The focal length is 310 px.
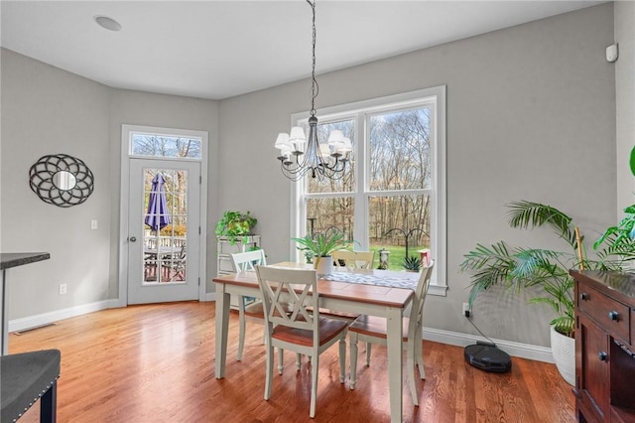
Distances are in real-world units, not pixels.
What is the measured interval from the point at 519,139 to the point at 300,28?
88.2 inches

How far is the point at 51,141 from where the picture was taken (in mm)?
3625

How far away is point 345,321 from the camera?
2367 mm

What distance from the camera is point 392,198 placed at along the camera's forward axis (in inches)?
135

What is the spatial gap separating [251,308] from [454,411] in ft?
5.42

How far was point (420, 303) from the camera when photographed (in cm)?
209

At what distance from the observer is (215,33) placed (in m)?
2.98

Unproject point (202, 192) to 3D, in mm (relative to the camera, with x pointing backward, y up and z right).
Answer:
(-4566, 286, -1695)

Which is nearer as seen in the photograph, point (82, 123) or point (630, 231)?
point (630, 231)

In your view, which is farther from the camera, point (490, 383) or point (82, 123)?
point (82, 123)

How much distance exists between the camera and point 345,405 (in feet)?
6.67

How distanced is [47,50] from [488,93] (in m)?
4.54

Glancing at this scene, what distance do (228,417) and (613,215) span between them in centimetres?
320

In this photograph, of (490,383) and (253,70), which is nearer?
(490,383)

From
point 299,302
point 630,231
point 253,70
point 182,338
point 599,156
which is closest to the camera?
point 630,231

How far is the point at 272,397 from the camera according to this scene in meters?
2.11

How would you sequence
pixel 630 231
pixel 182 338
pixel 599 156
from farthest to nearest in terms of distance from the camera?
pixel 182 338
pixel 599 156
pixel 630 231

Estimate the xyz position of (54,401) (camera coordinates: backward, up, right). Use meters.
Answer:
(-1.07, -0.66, -0.91)

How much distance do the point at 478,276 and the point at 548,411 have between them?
113 centimetres

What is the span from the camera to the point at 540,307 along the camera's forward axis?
105 inches

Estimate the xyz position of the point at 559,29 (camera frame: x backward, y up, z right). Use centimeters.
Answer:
(-265, 156, 207)

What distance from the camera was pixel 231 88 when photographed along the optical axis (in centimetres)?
427

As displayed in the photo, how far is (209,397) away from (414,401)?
4.50 ft
